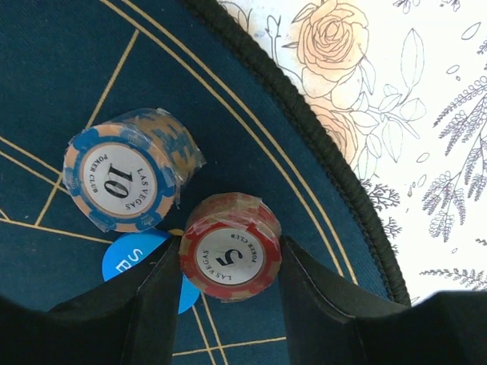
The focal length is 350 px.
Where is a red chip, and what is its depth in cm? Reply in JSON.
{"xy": [230, 250], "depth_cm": 13.4}
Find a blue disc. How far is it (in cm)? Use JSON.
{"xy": [133, 246], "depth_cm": 16.2}
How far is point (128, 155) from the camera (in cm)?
11.5
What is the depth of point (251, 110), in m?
0.137
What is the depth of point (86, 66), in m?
0.137
